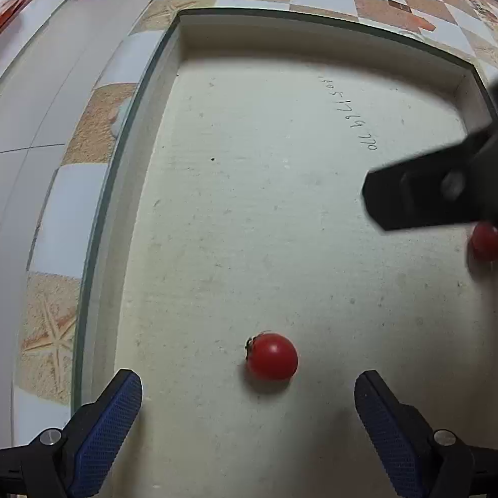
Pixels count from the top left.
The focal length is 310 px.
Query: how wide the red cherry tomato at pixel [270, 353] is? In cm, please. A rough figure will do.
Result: 2 cm
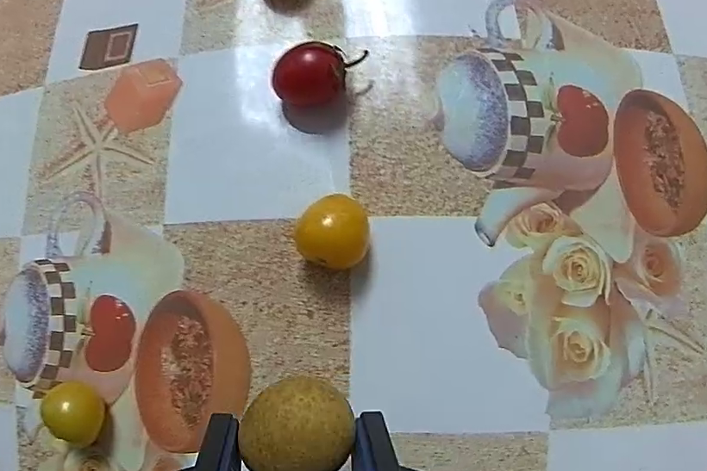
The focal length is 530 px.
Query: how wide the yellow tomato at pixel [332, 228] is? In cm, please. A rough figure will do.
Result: 2 cm
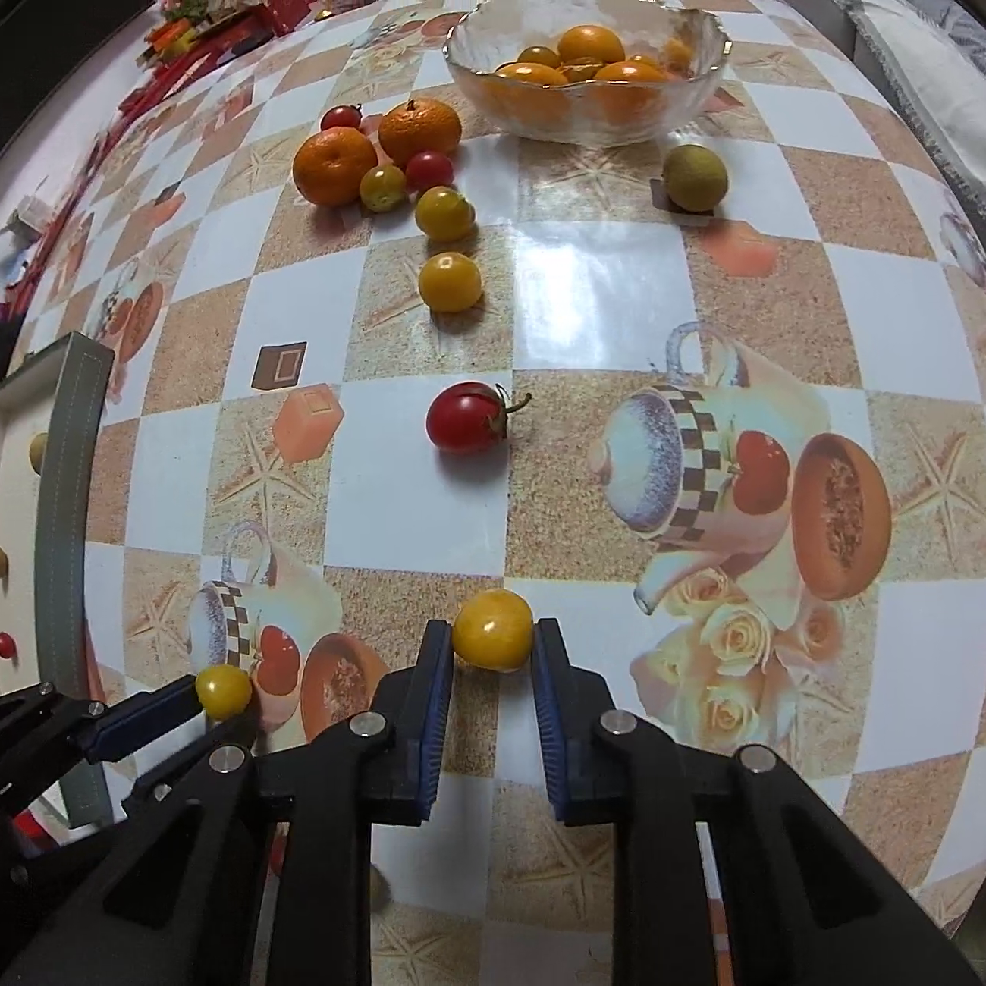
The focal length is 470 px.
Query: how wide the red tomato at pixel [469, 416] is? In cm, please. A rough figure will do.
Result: 2 cm
